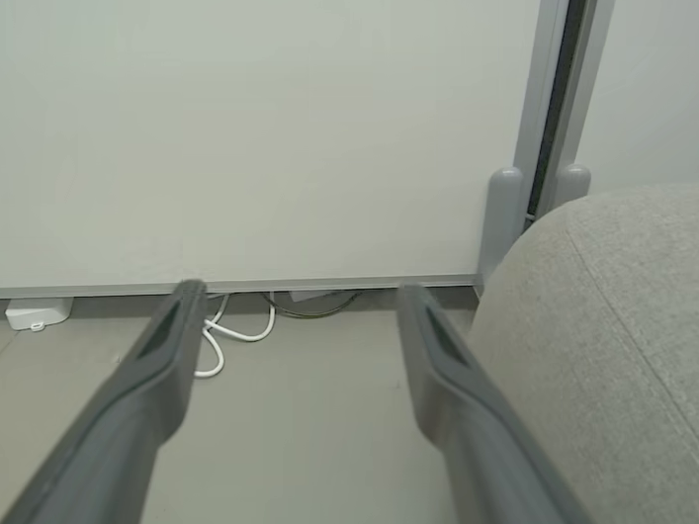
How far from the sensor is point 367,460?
556mm

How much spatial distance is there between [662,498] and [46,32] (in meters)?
0.659

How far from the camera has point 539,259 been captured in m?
0.325

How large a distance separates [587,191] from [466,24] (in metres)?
0.270

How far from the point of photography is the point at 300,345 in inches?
28.05

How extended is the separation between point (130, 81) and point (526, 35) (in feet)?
1.462

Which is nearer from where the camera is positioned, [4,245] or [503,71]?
[503,71]

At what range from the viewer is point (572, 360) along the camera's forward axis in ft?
0.831

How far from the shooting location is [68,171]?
604mm

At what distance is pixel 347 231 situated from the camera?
670 millimetres

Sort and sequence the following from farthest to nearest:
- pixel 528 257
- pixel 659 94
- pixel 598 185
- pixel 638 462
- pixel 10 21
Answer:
pixel 598 185, pixel 659 94, pixel 10 21, pixel 528 257, pixel 638 462

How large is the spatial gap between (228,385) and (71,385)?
0.749 ft

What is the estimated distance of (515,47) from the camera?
1.787ft

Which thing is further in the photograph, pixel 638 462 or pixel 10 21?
pixel 10 21

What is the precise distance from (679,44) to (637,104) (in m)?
0.070

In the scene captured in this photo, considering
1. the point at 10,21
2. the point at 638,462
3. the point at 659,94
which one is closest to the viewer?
the point at 638,462

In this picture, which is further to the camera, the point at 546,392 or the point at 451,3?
the point at 451,3

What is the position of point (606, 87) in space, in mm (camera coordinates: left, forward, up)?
(-289, 572, 197)

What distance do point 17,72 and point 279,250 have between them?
387 mm

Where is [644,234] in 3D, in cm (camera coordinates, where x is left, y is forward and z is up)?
(-16.5, 28.5, 1.5)

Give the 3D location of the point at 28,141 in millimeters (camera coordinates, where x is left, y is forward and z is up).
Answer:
(409, 579, 154)

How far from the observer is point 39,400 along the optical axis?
0.622 metres

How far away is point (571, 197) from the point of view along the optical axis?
0.643 m
